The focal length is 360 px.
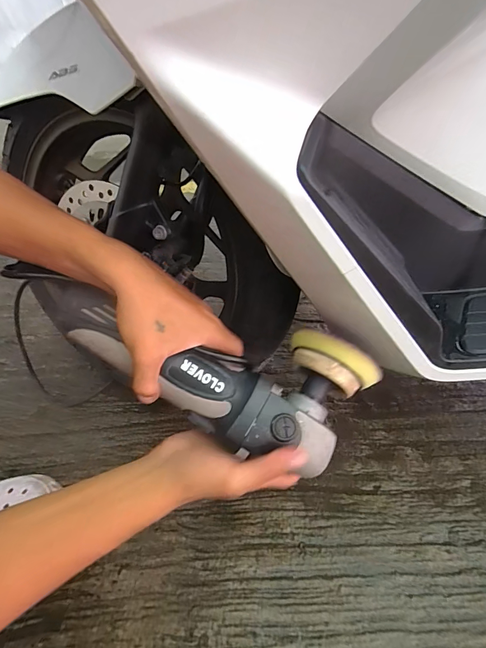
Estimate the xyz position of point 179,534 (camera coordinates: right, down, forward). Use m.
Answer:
(-0.087, 0.290, 0.491)

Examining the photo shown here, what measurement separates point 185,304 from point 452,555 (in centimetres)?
49.8

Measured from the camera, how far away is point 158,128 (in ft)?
1.17

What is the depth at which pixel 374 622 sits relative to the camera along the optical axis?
0.43 meters

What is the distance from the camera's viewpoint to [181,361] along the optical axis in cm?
32.3

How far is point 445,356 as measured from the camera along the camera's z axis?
13.79 inches

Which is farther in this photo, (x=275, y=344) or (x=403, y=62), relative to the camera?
(x=275, y=344)

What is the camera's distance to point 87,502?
0.28 meters

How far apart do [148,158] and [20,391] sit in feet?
1.73

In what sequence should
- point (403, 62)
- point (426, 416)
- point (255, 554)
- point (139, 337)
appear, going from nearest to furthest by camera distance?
1. point (403, 62)
2. point (139, 337)
3. point (255, 554)
4. point (426, 416)

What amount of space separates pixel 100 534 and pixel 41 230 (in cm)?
24.5

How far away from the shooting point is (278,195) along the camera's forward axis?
217mm

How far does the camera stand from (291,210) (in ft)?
0.73

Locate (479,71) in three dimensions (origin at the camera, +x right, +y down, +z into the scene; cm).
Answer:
(16.1, -17.3, 24.4)

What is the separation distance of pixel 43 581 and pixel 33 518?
4.3cm

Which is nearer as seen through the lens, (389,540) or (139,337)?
(139,337)

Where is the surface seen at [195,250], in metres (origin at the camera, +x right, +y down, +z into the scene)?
(-0.064, -0.099, 0.482)

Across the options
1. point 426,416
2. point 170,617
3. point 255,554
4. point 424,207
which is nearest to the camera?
point 424,207

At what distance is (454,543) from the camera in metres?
0.49

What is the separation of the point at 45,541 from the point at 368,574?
40.1cm

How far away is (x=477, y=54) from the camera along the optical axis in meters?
0.23

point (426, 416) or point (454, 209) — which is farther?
point (426, 416)

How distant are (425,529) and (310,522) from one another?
16.1 cm
